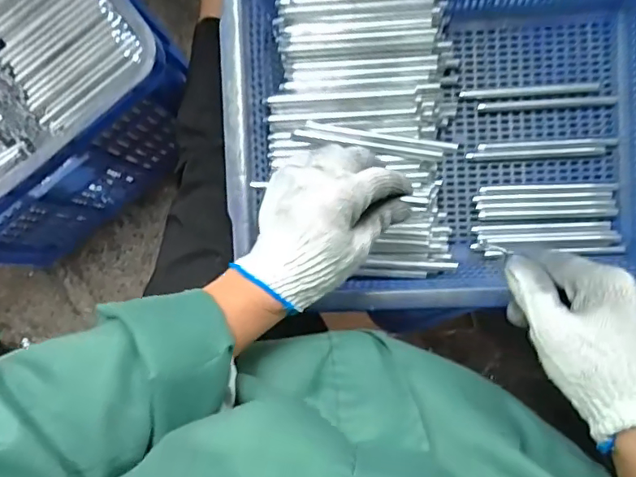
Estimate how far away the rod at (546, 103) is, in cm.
57.4
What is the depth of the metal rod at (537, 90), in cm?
57.5
